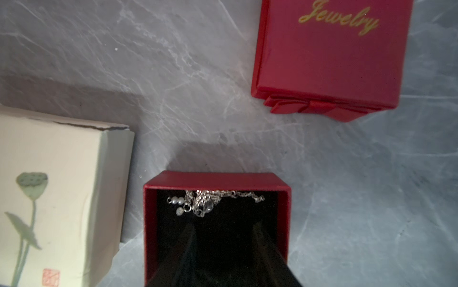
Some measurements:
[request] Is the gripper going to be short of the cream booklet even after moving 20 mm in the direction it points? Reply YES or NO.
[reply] NO
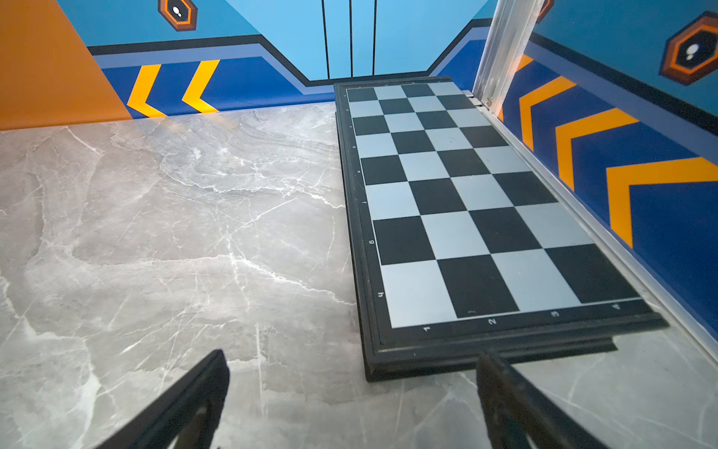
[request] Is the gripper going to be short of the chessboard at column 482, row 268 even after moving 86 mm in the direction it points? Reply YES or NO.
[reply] NO
